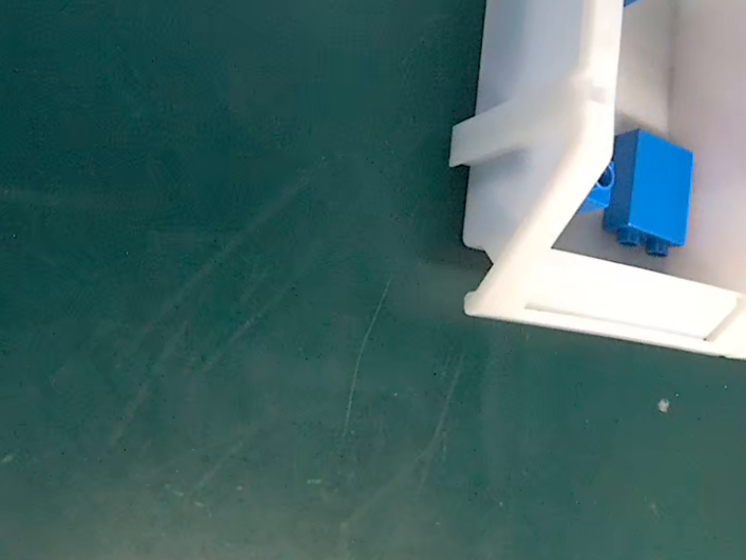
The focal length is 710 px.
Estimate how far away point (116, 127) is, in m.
0.202
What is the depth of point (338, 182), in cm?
23.3
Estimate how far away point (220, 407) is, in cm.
20.7
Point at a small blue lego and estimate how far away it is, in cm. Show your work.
Position in the image: (651, 165)
Endpoints: (641, 245), (658, 138)
Size in pixels = sqrt((658 - 641)^2 + (245 - 138)^2) = 108 px
Physical size ≈ 4.1 cm
Distance = focal length * physical size / size in pixels = 710 * 4.1 / 108 = 27.0 cm
